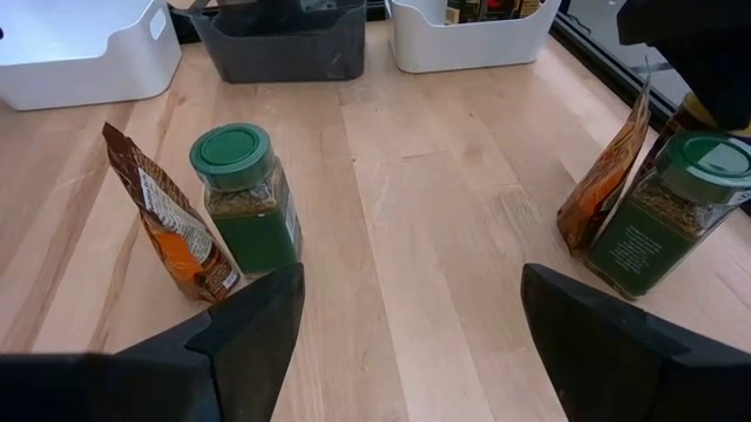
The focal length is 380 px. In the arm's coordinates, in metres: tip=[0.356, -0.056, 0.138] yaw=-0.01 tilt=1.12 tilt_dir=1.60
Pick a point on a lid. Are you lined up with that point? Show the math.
Lid: at (230, 152)
Spot straight below the gripper: below the image
Gap right in the image ≈ -0.095 m
Gap up in the image ≈ 0.107 m
Image right, in the arm's axes = (cos(yaw), sin(yaw)) = (cos(-0.01), sin(-0.01)) = (1.000, -0.010)
Image up, in the arm's axes = (-sin(yaw), cos(yaw)) = (0.010, 1.000)
Move = gap right · image right + gap up · image up = -0.095 · (1.000, -0.010) + 0.107 · (0.010, 1.000) = (-0.094, 0.108) m
New position = tip + move = (0.356, -0.056) + (-0.094, 0.108) = (0.262, 0.052) m
Length of the move = √((-0.094)² + 0.108²) = 0.143 m
Lined up (within 0.02 m)? 0.143 ≥ 0.02, so no
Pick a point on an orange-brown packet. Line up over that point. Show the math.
Orange-brown packet: at (202, 270)
Spot straight below the gripper: below the image
Gap right in the image ≈ -0.129 m
Gap up in the image ≈ 0.076 m
Image right, in the arm's axes = (cos(yaw), sin(yaw)) = (cos(-0.01), sin(-0.01)) = (1.000, -0.010)
Image up, in the arm's axes = (-sin(yaw), cos(yaw)) = (0.010, 1.000)
Move = gap right · image right + gap up · image up = -0.129 · (1.000, -0.010) + 0.076 · (0.010, 1.000) = (-0.128, 0.077) m
New position = tip + move = (0.356, -0.056) + (-0.128, 0.077) = (0.228, 0.021) m
Length of the move = √((-0.128)² + 0.077²) = 0.149 m
Already lined up (within 0.02 m)? 0.149 ≥ 0.02, so no
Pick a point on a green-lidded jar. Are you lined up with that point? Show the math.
Green-lidded jar: at (695, 186)
Spot straight below the gripper: below the image
Gap right in the image ≈ 0.149 m
Gap up in the image ≈ 0.082 m
Image right, in the arm's axes = (cos(yaw), sin(yaw)) = (cos(-0.01), sin(-0.01)) = (1.000, -0.010)
Image up, in the arm's axes = (-sin(yaw), cos(yaw)) = (0.010, 1.000)
Move = gap right · image right + gap up · image up = 0.149 · (1.000, -0.010) + 0.082 · (0.010, 1.000) = (0.150, 0.081) m
New position = tip + move = (0.356, -0.056) + (0.150, 0.081) = (0.506, 0.025) m
Length of the move = √(0.150² + 0.081²) = 0.170 m
Lined up (within 0.02 m)? 0.170 ≥ 0.02, so no
